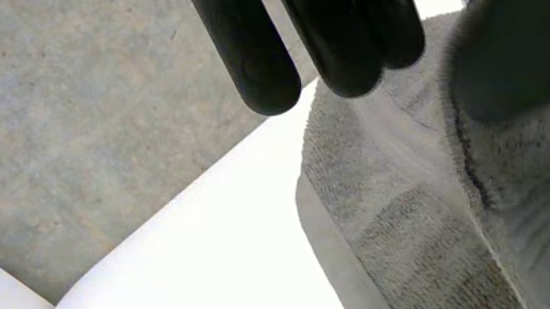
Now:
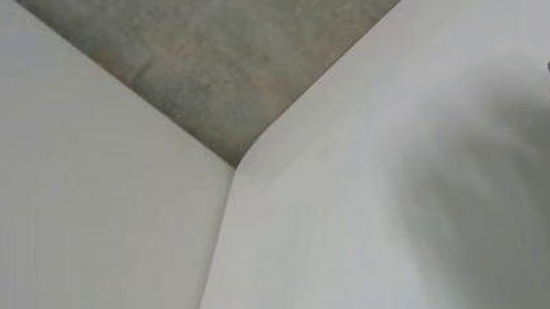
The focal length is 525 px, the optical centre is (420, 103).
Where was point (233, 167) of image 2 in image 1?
[53, 304]
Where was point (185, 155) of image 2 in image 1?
[0, 296]
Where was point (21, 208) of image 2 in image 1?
out of view
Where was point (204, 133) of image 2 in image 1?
[27, 272]
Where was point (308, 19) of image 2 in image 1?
[142, 167]
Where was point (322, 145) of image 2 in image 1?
[129, 286]
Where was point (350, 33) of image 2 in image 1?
[181, 179]
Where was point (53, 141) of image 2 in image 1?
out of view
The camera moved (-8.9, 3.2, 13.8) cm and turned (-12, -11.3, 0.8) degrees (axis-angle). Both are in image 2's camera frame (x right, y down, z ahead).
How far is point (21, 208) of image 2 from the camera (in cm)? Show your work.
In image 1: out of view, so can't triangulate
Estimated depth ~ 32.8 cm
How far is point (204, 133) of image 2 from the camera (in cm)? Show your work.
In image 1: (27, 272)
Lens distortion: too large to triangulate
Estimated depth ~ 58.0 cm
